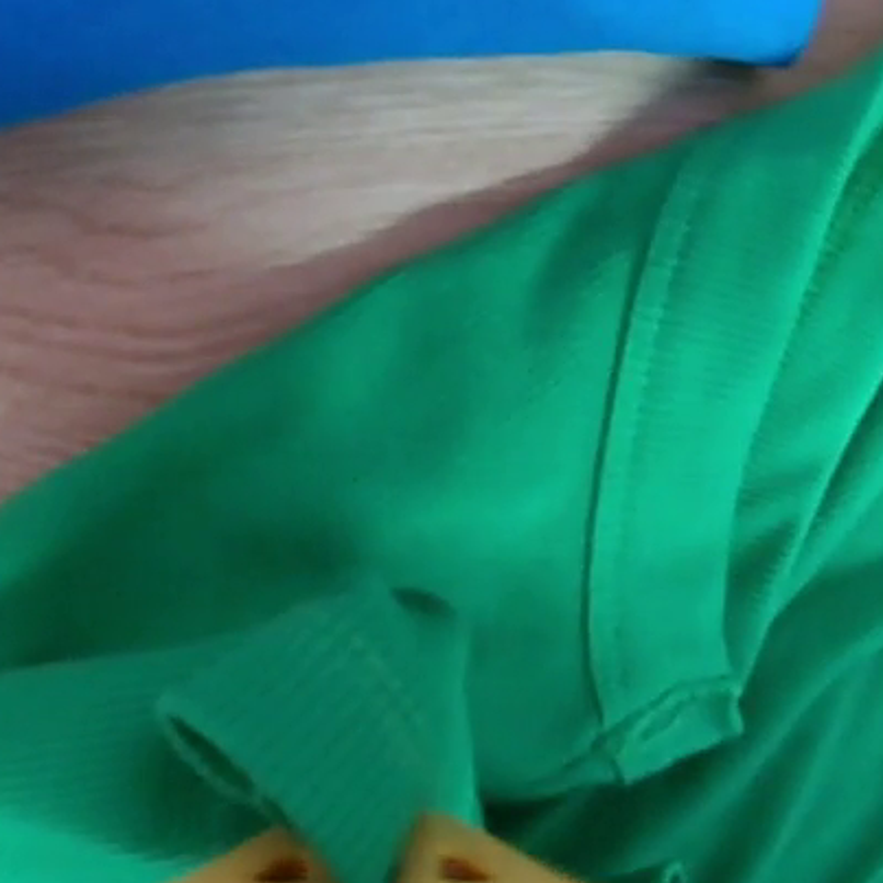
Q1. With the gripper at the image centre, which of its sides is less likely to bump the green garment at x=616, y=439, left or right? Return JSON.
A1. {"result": "left"}

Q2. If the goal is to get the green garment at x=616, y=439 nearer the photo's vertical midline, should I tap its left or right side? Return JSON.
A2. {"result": "right"}

